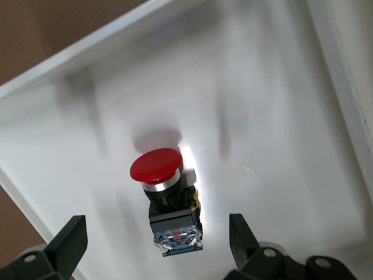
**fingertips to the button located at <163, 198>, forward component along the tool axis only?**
0.8 centimetres

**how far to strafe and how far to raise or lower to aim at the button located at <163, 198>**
right by 0.4 centimetres; up by 1.1 centimetres

